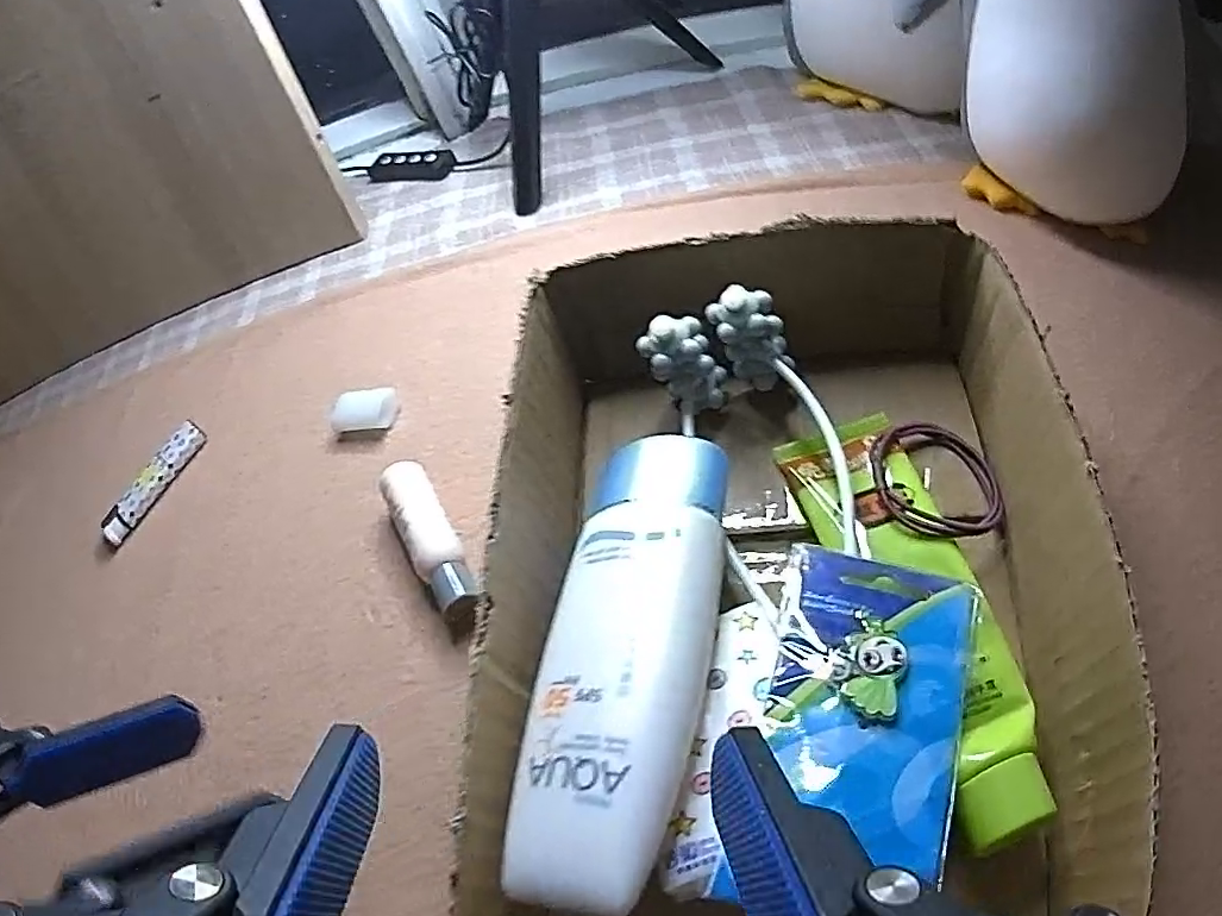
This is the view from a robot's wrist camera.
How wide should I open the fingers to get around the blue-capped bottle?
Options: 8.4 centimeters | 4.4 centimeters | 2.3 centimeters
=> 4.4 centimeters
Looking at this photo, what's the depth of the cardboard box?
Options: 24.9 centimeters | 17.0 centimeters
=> 24.9 centimeters
